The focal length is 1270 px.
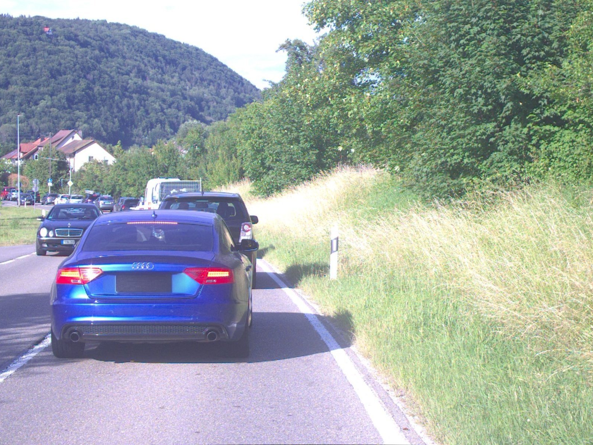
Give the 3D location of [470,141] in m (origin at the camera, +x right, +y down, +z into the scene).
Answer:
(4.05, -1.86, 29.46)

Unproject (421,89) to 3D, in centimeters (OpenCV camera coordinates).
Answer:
(301, -319, 3066)

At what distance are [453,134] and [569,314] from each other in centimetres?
1989

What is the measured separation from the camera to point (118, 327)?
10.8m

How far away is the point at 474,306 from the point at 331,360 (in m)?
1.73

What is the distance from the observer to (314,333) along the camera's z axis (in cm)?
1423

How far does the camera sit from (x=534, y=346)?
11730 millimetres

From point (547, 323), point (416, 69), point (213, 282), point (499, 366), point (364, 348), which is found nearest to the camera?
point (499, 366)

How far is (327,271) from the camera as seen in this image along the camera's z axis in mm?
22972

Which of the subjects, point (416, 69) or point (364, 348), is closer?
point (364, 348)

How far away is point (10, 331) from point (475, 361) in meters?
6.12

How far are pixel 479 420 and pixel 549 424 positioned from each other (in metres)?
0.73

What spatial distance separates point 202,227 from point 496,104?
1796 centimetres

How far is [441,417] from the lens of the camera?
8291 millimetres

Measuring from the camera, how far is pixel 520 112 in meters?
27.8

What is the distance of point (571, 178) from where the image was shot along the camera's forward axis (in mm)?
27095

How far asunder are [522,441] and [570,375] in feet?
6.61

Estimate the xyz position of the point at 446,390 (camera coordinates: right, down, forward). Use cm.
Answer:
(107, 119, 908)

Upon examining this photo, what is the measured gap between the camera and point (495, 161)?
28.7m

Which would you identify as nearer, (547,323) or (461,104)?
(547,323)

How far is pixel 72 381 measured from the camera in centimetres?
1052

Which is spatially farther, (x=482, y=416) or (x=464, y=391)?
(x=464, y=391)

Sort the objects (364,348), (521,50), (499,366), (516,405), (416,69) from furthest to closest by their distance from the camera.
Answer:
(416,69), (521,50), (364,348), (499,366), (516,405)
